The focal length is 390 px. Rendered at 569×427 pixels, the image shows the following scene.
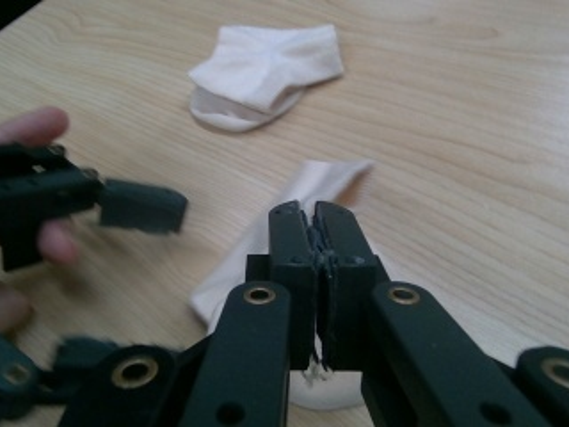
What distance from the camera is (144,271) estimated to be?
0.20 meters

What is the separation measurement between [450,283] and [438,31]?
0.18 meters

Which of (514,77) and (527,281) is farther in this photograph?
(514,77)

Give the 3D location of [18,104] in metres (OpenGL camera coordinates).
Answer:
(-0.215, 0.088, -0.306)

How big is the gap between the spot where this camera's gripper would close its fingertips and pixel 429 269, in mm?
87

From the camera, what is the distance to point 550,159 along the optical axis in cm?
19.4

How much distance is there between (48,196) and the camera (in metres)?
0.16

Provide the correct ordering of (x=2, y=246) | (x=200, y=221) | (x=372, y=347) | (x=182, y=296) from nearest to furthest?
(x=372, y=347), (x=2, y=246), (x=182, y=296), (x=200, y=221)

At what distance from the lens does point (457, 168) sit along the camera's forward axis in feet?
0.66

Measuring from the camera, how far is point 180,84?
0.919ft

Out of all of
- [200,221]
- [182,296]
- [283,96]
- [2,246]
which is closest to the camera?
[2,246]

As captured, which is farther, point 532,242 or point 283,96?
point 283,96

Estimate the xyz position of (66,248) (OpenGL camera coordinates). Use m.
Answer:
(-0.096, -0.015, -0.167)

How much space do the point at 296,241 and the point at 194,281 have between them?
0.12 meters

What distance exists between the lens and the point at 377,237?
18.7 cm

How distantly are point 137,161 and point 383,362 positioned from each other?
0.21 metres

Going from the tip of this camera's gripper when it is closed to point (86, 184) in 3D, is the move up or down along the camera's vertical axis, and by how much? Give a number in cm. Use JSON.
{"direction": "up", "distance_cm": 1.9}

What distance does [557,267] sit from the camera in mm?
165

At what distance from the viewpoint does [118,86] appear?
0.962 ft

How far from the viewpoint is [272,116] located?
0.24 meters

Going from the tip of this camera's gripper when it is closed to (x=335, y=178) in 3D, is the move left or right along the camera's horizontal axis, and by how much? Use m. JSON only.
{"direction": "right", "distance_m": 0.020}

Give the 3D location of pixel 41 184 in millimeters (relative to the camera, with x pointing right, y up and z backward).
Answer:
(-101, 12, -158)

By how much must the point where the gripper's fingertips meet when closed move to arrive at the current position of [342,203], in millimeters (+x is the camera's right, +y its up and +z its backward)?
(23, 11, -89)

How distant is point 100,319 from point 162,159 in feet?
0.34

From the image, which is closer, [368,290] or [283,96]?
[368,290]

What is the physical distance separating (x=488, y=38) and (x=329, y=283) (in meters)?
0.24

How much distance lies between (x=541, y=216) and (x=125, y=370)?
0.19 m
